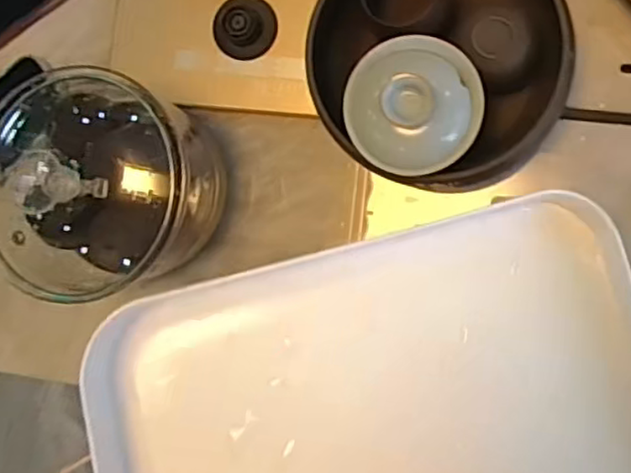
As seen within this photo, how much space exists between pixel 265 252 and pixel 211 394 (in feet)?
0.458

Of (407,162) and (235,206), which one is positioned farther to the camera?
(235,206)

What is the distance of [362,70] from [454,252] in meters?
0.139

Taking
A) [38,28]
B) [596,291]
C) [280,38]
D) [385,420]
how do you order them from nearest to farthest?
1. [596,291]
2. [385,420]
3. [280,38]
4. [38,28]

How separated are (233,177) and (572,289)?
285mm

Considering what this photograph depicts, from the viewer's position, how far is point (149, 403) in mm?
438

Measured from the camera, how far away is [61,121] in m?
0.506

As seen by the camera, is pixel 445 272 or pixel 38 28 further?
pixel 38 28

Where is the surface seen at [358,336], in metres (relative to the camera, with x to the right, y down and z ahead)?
(0.031, 0.065, 0.457)

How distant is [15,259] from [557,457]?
0.395 metres

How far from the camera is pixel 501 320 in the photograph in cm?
44.1

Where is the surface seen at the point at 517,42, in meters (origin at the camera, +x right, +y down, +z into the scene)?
(0.141, -0.135, 0.438)

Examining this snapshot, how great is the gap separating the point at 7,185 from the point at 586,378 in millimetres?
420

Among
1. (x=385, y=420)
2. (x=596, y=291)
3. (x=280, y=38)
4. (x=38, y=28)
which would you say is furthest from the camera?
(x=38, y=28)

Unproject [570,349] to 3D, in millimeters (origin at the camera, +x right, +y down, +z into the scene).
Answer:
(165, 72, 422)

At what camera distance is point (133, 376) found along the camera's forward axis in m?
0.437

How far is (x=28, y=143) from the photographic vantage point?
50.8 cm

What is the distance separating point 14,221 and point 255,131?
0.603ft

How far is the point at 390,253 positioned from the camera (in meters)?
0.454

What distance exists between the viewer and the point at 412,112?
0.420m

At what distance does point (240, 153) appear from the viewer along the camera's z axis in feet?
1.840

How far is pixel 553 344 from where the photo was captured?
0.427m

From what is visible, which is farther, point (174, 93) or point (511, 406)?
point (174, 93)
